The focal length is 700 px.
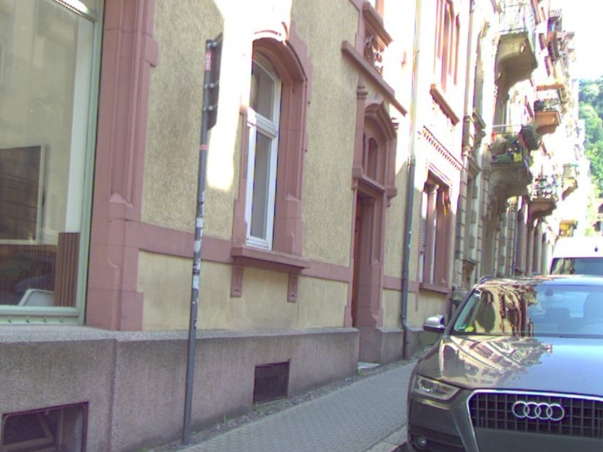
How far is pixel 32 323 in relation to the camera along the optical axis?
14.4ft

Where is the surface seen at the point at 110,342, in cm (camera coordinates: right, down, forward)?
(-134, 79, 479)

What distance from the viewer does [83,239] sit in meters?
5.14

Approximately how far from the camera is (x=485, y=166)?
20322 millimetres

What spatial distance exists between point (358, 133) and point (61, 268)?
5.77 metres

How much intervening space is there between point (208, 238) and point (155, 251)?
86 centimetres

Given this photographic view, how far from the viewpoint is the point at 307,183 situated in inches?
335

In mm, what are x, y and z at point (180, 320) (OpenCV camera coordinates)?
(-1021, 776, 5898)

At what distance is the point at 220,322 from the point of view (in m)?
6.55

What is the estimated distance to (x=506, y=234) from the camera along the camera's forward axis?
83.5 ft

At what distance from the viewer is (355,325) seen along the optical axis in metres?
11.3

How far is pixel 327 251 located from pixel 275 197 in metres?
1.25

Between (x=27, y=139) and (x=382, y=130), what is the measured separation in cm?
607

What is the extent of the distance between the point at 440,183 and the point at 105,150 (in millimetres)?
11346

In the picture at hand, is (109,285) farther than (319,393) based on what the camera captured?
No

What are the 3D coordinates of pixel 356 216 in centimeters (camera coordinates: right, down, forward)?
(74, -12, 1023)

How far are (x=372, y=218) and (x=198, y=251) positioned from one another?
584cm

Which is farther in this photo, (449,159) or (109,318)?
(449,159)

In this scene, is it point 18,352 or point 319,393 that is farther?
point 319,393

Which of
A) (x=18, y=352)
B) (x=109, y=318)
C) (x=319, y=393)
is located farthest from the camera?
(x=319, y=393)

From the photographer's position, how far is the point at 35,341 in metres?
4.07

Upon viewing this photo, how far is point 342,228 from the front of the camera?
9.69 meters

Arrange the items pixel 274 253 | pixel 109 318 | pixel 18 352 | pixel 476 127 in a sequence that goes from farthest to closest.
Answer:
pixel 476 127 > pixel 274 253 > pixel 109 318 > pixel 18 352
